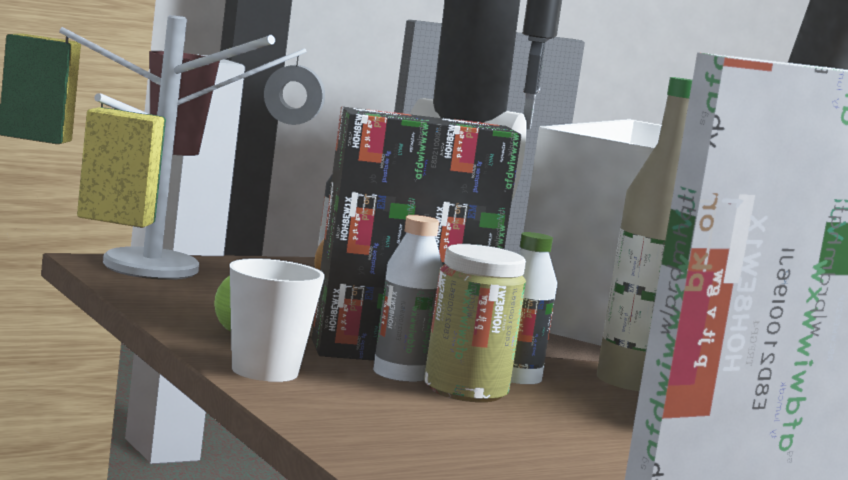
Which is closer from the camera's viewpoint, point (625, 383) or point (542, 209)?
point (625, 383)

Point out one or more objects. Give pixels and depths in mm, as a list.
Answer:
- sponge [39,88]: 1610 mm
- jar [475,323]: 1266 mm

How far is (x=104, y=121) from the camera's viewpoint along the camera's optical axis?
145.6cm

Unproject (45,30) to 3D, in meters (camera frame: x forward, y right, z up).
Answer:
(2.859, -0.748, 0.414)

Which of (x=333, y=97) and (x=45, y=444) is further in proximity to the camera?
(x=333, y=97)

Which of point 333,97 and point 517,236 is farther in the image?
point 333,97

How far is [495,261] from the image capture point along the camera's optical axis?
1.262m

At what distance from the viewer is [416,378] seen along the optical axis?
1.326m

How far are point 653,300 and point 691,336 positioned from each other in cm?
65.4

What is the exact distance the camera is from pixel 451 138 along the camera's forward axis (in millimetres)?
1346

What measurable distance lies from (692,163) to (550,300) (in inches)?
25.54

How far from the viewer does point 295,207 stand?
14.760 ft

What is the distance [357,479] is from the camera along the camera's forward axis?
3.453ft

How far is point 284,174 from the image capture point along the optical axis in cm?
446.1

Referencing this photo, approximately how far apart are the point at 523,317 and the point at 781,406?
584mm

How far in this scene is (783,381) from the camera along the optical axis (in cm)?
77.6

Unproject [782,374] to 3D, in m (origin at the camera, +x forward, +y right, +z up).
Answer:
(0.775, 0.192, -0.072)

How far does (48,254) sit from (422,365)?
1.731ft
